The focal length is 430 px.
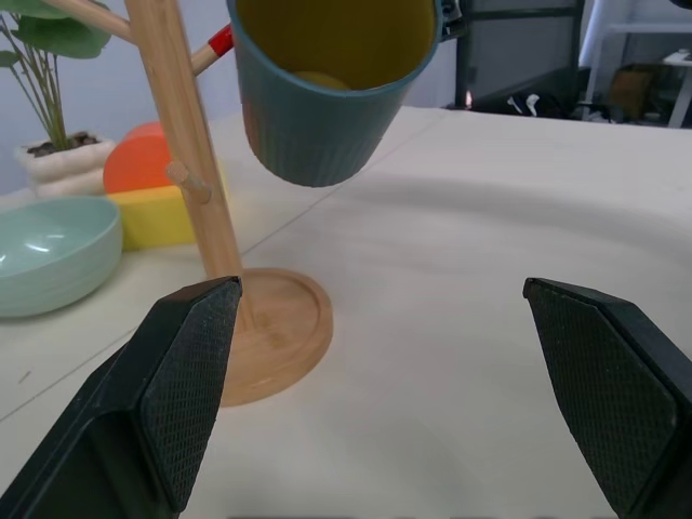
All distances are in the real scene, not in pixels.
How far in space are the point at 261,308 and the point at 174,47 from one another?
0.585 ft

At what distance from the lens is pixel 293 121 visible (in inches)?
6.84

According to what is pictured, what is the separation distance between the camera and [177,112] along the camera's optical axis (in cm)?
20.3

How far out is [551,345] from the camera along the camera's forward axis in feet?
0.292

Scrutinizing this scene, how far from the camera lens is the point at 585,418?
0.076 metres

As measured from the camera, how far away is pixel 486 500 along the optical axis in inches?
7.35

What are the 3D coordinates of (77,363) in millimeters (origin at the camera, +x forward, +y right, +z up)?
(291, -185, -71)

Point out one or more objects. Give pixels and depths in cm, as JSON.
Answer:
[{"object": "mug", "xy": [325, 97], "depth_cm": 15.4}]

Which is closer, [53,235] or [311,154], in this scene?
[311,154]

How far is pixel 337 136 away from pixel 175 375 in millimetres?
138

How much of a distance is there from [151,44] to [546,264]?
306 mm

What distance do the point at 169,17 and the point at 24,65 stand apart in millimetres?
370

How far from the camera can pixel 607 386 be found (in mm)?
70

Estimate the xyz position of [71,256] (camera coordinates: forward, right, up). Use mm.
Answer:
(313, -203, 3)

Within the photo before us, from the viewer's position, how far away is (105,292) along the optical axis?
35.9 cm

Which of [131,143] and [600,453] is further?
[131,143]

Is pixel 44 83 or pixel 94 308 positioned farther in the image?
pixel 44 83

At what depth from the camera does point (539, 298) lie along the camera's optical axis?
0.097 m
